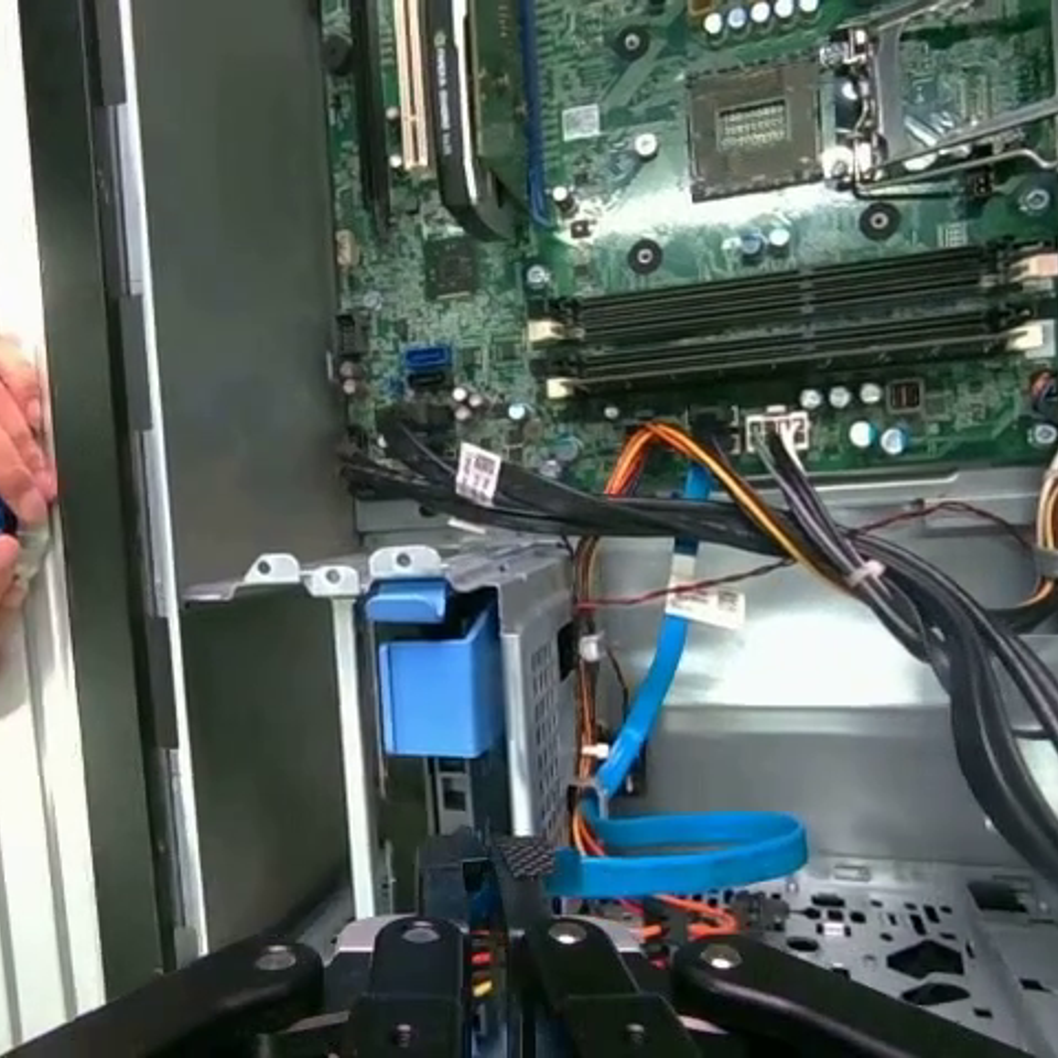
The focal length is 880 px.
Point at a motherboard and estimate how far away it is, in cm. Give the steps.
Pixel: (728, 219)
Endpoints: (336, 244), (1056, 244)
Apparent size = 1056 − 336 = 720 px
Physical size ≈ 24.2 cm
Depth = focal length × physical size / apparent size = 880 × 24.2 / 720 = 29.6 cm
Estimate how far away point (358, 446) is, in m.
0.341
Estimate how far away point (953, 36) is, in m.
0.272
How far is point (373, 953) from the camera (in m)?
0.110
